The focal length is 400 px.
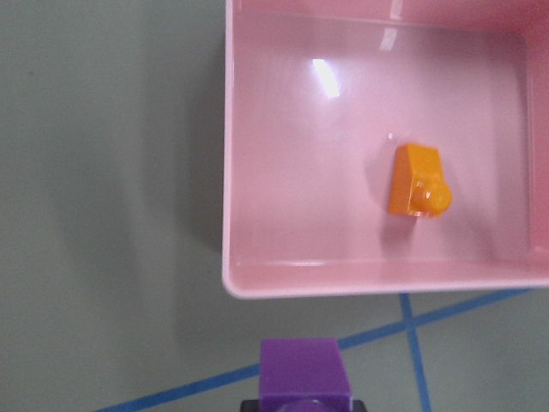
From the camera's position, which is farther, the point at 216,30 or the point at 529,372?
the point at 529,372

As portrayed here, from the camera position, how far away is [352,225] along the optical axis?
37.1 cm

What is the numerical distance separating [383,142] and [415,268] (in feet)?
0.393

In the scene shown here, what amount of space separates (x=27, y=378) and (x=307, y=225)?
0.265 meters

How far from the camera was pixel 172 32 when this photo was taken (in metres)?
0.352

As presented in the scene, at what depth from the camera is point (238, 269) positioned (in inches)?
13.36

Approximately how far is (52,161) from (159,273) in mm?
128

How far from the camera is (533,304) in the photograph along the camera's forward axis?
0.402m

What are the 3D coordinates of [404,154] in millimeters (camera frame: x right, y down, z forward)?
(118, -49, 364)

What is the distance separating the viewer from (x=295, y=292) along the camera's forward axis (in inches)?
10.39

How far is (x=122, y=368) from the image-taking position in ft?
1.098

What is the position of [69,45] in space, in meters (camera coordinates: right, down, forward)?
(-0.175, -0.139, 0.338)

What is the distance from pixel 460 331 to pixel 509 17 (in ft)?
1.000

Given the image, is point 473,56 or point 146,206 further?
point 473,56

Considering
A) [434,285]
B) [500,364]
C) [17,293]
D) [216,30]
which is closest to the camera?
[434,285]

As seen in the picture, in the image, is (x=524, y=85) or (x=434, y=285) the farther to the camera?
(x=524, y=85)

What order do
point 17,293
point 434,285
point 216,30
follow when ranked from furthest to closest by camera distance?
point 216,30
point 17,293
point 434,285

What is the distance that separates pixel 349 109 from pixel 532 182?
0.673ft

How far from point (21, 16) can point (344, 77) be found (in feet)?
0.928

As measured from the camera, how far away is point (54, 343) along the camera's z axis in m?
0.327

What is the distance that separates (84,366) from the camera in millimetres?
330

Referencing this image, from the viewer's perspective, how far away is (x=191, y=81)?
353 millimetres

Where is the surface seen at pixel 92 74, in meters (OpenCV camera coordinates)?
(-0.156, -0.114, 0.340)
